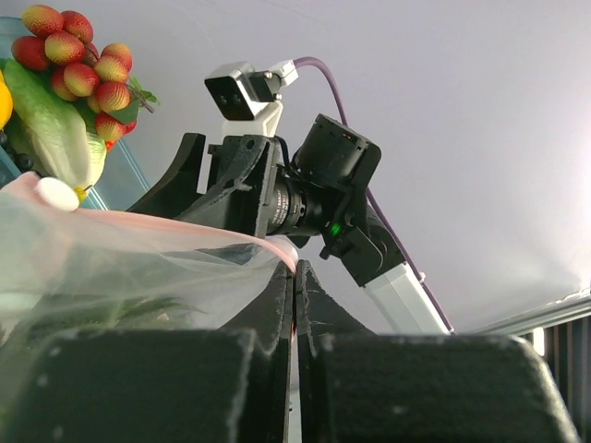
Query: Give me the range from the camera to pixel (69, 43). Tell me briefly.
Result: 41.6 cm or so.
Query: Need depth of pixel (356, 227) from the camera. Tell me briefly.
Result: I'd say 34.7 cm.
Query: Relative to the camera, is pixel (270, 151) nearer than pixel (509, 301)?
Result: yes
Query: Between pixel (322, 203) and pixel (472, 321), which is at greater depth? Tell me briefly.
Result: The farther one is pixel (472, 321).
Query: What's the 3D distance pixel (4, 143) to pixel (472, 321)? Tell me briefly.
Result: Roughly 95.6 cm in a straight line.
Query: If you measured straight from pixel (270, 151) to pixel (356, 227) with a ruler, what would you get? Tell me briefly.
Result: Close to 12.8 cm.
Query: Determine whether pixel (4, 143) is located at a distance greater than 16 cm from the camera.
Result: yes
